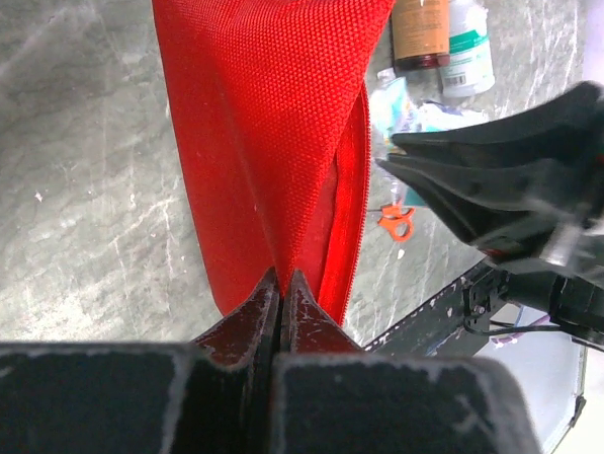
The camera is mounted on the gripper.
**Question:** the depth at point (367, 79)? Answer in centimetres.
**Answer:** Approx. 32.8 centimetres.

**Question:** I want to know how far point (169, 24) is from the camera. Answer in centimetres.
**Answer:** Approx. 13.6 centimetres.

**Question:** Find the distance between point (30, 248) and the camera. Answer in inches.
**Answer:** Approx. 8.3 inches.

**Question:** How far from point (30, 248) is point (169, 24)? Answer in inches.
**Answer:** Approx. 5.8 inches.

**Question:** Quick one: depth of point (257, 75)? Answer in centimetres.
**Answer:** Approx. 10.7 centimetres.

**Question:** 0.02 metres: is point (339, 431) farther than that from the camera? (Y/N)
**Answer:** Y.

